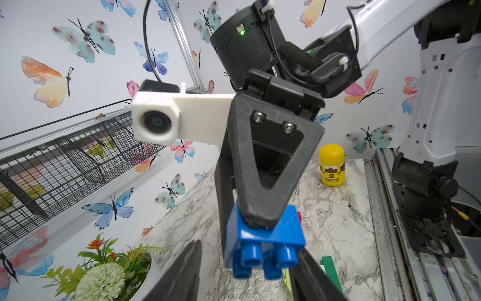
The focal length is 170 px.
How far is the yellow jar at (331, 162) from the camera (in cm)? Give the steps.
Real span ≈ 12.8 cm
Opposite edges: (330, 144), (334, 186)
Span in pixels = √((334 - 330)² + (186 - 144)²) = 42 px
Distance from the camera = focal length × real span / span in pixels = 170 × 12.8 / 42 = 51.8 cm
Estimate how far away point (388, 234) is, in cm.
38.3
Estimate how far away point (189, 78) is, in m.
0.817
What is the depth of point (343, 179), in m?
0.538
